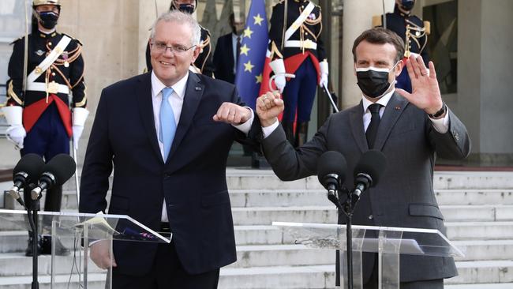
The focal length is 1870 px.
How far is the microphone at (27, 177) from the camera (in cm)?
695.7
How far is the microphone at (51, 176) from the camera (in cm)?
700.4
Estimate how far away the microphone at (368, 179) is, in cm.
675.4
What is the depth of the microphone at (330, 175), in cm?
675.4
